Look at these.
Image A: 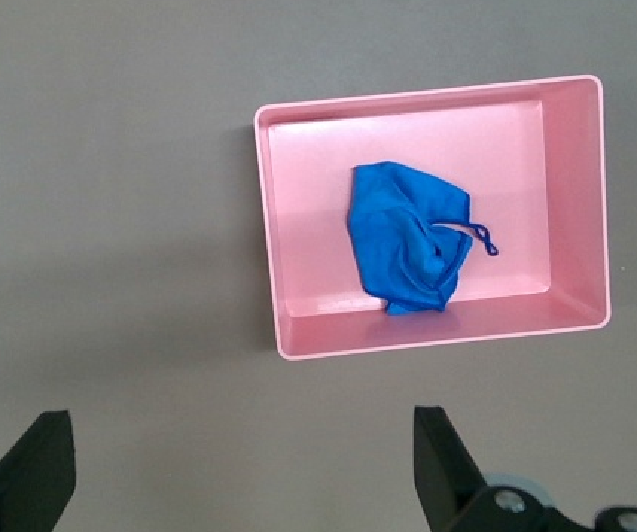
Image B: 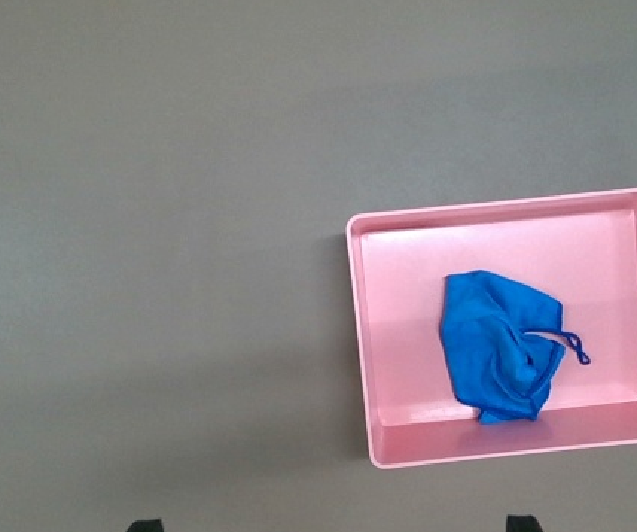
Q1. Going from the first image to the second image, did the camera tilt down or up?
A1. Up

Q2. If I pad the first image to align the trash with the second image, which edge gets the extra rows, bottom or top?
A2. Top

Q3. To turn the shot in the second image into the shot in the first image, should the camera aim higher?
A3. No

